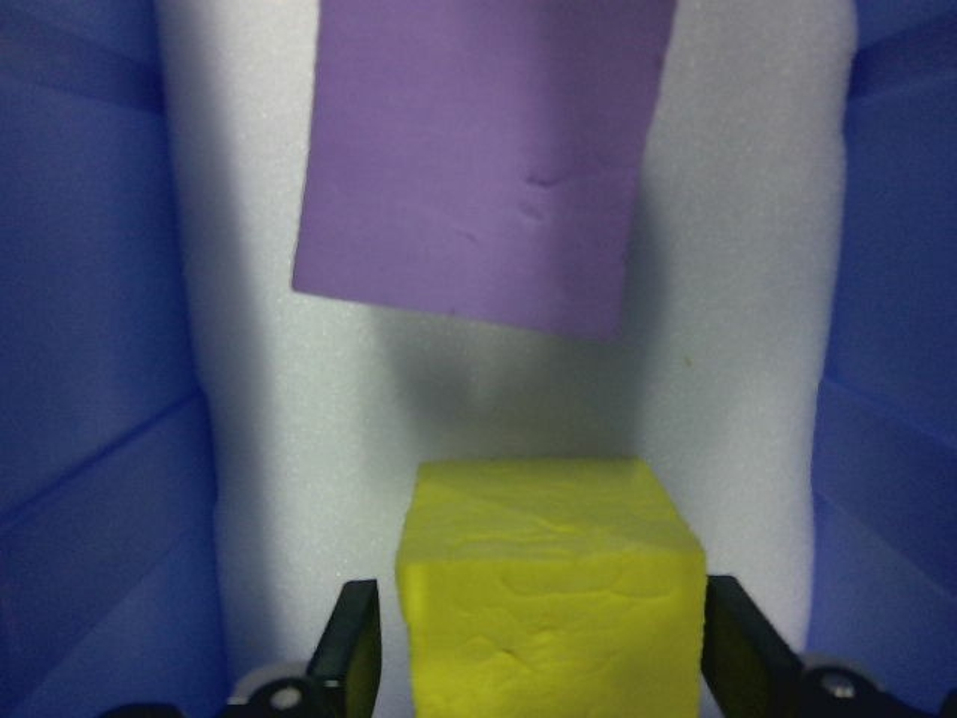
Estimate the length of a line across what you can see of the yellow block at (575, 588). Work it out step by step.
Actual size: about 6.1 cm
Edges: (398, 588), (705, 588)
Apparent size = 705 - 398 = 307 px
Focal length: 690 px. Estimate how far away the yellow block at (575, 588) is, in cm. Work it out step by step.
Distance = focal length * actual size / apparent size = 690 * 6.1 / 307 = 13.7 cm
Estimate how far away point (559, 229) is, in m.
0.121
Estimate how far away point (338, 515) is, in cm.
19.5
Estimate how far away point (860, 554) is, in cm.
17.6
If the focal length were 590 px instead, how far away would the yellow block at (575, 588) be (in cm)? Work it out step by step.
Distance = focal length * actual size / apparent size = 590 * 6.1 / 307 = 11.7 cm
